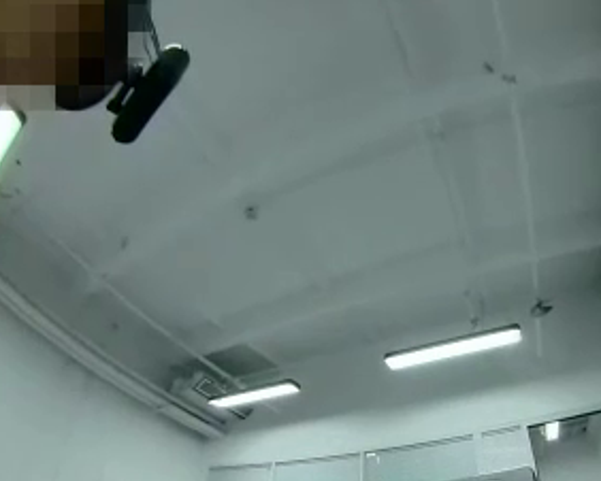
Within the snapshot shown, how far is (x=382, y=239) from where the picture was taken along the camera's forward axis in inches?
108.98

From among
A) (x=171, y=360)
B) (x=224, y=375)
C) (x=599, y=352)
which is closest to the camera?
(x=599, y=352)

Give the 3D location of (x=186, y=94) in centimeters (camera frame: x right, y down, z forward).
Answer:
(-78.3, -96.1, 229.6)

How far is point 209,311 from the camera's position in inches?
146.70

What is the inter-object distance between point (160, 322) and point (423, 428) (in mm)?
3235

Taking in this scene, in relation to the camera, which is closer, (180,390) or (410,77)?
(410,77)

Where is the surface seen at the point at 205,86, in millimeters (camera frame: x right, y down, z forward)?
(-647, -991, 2239)

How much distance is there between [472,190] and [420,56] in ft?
3.401

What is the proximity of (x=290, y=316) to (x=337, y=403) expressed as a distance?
1.158 meters

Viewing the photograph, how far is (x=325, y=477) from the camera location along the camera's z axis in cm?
278.6

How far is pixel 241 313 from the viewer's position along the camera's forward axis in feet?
12.136

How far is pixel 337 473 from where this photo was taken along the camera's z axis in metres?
2.741

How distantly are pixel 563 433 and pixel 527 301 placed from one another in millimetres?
1450

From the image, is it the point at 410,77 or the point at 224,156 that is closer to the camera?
the point at 410,77

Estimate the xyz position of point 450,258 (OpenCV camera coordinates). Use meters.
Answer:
(1.279, 0.112, 2.636)

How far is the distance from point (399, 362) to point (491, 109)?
6.776 feet

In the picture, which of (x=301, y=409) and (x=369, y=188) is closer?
(x=369, y=188)

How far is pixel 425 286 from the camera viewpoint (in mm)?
2679

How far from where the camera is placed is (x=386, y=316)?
3.231 metres

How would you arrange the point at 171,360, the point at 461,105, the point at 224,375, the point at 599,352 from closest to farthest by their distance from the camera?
the point at 461,105
the point at 599,352
the point at 224,375
the point at 171,360

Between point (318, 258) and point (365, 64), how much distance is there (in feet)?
5.404

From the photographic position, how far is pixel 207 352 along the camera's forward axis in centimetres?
382.9

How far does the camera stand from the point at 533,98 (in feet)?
5.761
